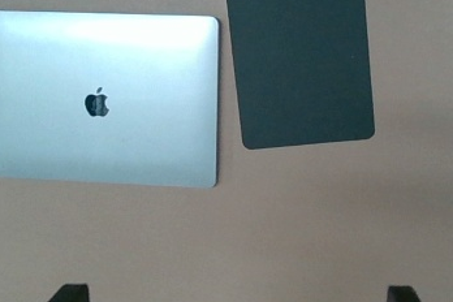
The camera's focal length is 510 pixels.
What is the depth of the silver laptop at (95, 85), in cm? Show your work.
Actual size ≈ 20.8 cm
Edge pixels: (93, 180), (98, 13)
Size in the image = √((98 − 93)² + (180 − 13)²) = 167 px
Depth = focal length × actual size ÷ size in the image = 510 × 20.8 ÷ 167 = 63.5 cm
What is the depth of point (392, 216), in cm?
63.5
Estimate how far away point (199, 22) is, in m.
0.599
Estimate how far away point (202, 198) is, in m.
0.643
